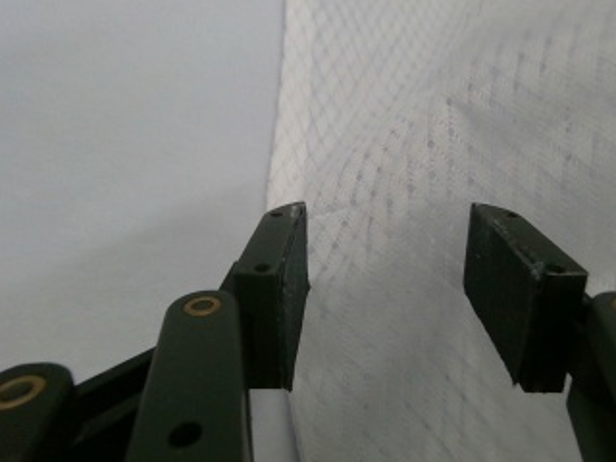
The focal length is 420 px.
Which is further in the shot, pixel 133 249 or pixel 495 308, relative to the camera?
pixel 133 249

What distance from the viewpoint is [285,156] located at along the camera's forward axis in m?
0.134

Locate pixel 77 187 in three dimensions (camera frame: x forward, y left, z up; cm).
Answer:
(11.8, 6.1, 1.2)

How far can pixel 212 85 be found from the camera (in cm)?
13.8

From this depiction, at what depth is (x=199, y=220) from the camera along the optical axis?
0.123m

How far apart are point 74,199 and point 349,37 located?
11.3cm

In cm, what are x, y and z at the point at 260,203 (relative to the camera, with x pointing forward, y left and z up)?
(12.9, 1.4, 0.8)

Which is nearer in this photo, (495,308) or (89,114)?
(495,308)

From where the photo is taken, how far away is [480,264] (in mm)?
92

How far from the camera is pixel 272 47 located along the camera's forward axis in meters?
0.150

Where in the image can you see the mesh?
[516, 116]

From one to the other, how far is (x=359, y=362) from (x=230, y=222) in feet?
0.180

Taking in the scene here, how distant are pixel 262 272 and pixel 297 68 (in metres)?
0.101

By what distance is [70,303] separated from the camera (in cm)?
10.8

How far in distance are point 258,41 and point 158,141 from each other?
5.3 cm

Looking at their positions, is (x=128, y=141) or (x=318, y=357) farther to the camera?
(x=128, y=141)

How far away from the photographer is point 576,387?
6.7cm

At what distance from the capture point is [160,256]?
117 mm
